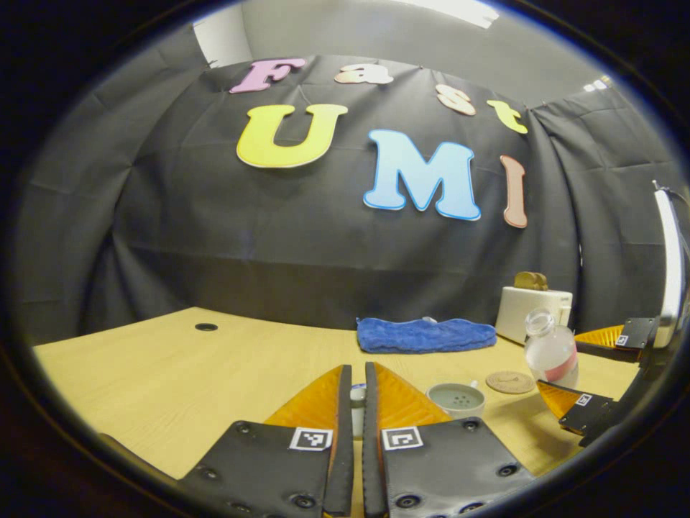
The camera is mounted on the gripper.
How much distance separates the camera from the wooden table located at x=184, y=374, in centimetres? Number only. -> 23.9
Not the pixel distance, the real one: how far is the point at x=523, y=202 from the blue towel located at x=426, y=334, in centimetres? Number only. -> 69.3
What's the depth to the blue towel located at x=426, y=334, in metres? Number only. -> 0.526
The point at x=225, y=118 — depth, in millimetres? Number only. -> 617
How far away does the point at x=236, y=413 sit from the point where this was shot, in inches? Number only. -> 7.3
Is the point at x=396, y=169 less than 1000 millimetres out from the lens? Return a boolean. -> true
